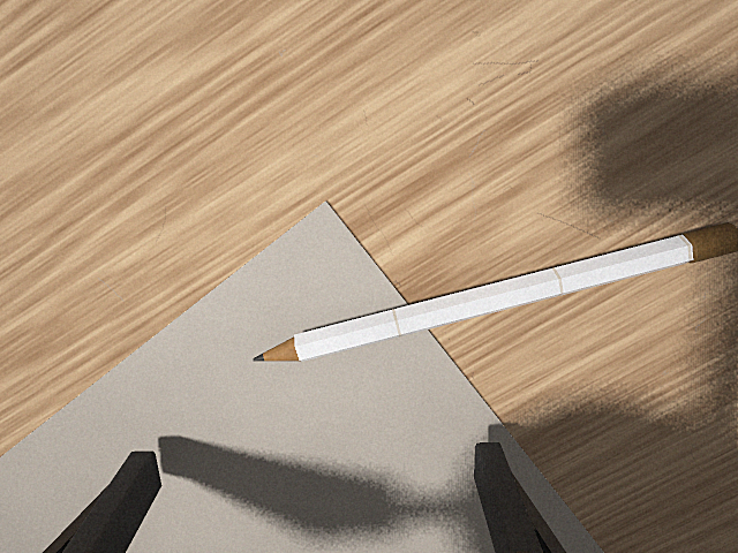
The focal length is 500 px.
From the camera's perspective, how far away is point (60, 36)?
0.121 meters

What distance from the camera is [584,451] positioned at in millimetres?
156

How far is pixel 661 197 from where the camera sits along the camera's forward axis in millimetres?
136

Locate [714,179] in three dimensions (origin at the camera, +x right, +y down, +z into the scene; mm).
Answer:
(93, -26, 135)

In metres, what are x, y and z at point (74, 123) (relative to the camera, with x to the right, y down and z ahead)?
(-0.075, -0.039, 0.127)

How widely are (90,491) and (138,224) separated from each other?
86 mm

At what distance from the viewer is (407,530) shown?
0.528 ft

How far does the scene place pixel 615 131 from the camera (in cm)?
13.1

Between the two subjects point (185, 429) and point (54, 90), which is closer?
point (54, 90)

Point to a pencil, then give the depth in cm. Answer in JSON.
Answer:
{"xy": [509, 294], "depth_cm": 13.3}

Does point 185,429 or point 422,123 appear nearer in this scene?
point 422,123

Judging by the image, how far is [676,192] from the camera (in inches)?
5.34

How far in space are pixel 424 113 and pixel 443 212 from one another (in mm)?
26

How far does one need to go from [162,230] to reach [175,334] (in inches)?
1.16

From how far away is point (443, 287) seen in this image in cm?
14.1

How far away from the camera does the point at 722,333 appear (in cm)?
14.7

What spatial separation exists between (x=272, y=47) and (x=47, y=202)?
0.235 feet
